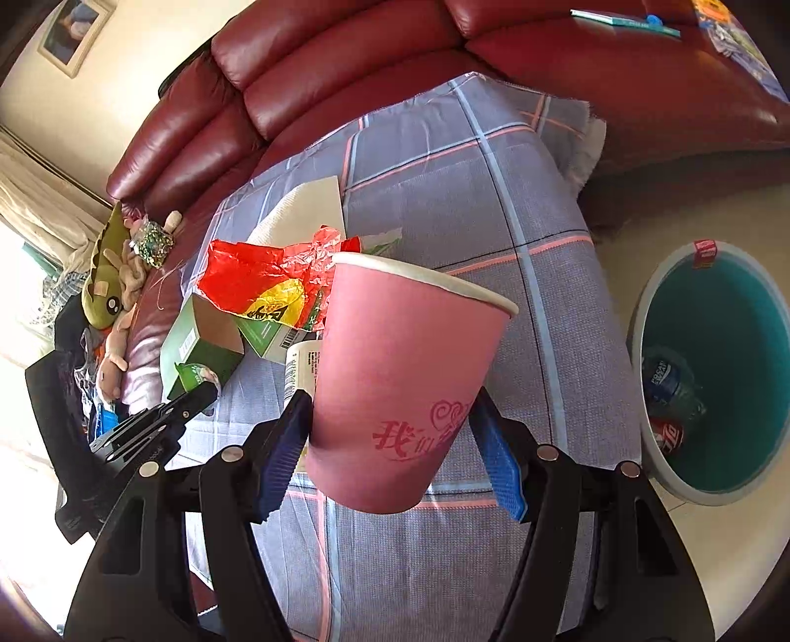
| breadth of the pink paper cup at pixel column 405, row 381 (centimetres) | 5 |
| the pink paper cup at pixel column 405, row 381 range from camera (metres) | 0.08 |
